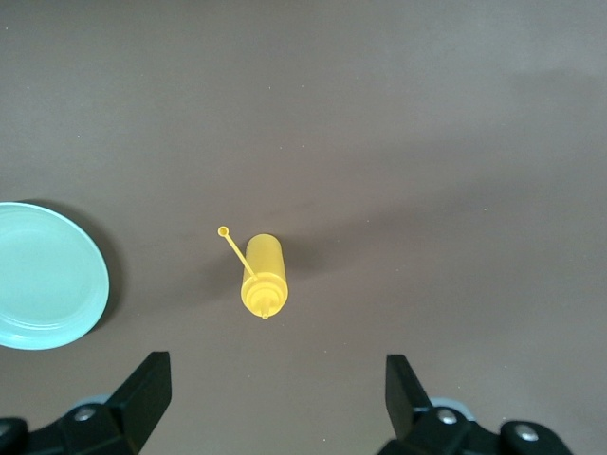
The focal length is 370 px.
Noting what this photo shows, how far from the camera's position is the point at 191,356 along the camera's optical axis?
1.762 ft

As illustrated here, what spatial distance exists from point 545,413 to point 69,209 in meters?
0.826

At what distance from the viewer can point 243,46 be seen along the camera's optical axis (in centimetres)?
43.3

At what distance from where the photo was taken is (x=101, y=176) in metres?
0.456

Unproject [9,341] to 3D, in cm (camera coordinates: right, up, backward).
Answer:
(-39.0, -14.8, -47.9)

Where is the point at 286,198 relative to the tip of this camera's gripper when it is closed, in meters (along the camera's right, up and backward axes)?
(-0.015, 0.100, -0.324)

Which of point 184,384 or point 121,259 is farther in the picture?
point 184,384

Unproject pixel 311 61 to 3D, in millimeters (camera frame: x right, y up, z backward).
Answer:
(7, 205, -446)

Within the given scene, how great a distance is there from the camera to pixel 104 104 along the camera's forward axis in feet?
1.424

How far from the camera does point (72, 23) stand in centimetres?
40.8

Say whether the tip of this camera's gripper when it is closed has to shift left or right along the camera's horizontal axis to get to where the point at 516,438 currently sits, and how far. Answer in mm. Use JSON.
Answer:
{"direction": "right", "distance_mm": 65}

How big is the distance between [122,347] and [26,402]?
16.6 centimetres

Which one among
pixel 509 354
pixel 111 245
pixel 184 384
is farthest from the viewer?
pixel 509 354

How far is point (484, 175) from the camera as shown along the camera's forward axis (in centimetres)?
50.9

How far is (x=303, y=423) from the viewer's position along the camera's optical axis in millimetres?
592

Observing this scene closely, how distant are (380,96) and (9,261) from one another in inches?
20.52

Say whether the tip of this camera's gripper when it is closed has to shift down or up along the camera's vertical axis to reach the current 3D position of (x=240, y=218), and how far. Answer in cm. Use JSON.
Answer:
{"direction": "up", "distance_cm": 7.4}

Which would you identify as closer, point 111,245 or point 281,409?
point 111,245

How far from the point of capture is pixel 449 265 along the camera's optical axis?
0.541m

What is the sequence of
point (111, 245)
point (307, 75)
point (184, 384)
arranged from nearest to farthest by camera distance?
point (307, 75) → point (111, 245) → point (184, 384)

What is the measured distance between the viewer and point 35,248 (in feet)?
1.531

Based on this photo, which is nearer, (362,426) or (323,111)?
(323,111)

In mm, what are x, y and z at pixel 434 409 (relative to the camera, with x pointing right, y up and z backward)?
(38, -53, -107)

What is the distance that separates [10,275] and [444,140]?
1.957 ft

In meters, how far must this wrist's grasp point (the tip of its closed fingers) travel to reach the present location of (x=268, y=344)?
0.400

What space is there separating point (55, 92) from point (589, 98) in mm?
684

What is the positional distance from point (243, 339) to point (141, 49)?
1.316 feet
